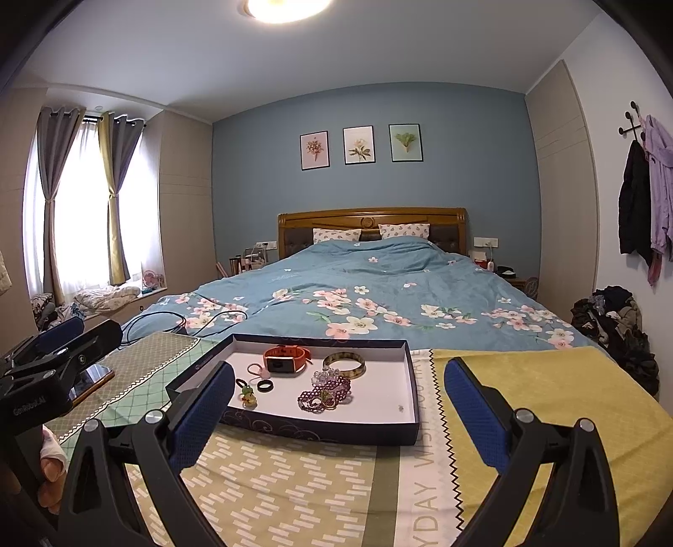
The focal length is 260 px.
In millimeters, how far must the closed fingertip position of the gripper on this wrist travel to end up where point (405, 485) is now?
145

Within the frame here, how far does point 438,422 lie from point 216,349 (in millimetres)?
341

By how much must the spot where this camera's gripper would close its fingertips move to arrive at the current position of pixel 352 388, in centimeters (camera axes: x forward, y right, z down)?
(19.2, 1.8, 9.0)

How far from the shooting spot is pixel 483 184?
2.010 meters

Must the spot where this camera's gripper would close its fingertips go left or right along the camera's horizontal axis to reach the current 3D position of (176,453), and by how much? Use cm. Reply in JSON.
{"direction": "left", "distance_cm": 4.9}

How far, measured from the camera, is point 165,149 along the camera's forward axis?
1916mm

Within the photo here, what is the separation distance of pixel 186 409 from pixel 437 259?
1.894m

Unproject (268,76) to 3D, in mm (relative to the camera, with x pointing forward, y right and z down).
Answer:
(1735, -653, -2016)

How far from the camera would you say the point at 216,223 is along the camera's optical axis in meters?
2.822

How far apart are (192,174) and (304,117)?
1.398m

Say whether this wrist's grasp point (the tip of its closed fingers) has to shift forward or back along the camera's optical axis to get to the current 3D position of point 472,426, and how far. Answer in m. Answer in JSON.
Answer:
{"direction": "back", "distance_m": 0.053}

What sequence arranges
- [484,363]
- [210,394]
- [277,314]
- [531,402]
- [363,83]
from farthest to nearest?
[363,83] > [277,314] > [484,363] > [531,402] > [210,394]

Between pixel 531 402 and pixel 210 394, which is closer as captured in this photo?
pixel 210 394

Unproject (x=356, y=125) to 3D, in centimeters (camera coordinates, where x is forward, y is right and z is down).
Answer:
(216.9, 18.1, -163.7)

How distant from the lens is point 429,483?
166mm

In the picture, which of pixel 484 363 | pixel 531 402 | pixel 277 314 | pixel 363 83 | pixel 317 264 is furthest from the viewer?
pixel 363 83

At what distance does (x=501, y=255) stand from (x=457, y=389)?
258.1cm

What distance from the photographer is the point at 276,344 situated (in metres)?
0.419

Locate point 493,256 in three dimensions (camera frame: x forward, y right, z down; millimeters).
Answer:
(2157, 1500, -334)

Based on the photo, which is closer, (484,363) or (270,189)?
(484,363)

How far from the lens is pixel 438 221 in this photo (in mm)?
2127

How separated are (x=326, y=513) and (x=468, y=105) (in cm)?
292.8

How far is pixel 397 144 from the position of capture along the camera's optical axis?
2126mm

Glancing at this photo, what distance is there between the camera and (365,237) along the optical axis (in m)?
2.272

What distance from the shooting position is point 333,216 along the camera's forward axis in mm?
2377

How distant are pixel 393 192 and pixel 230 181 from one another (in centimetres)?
185.1
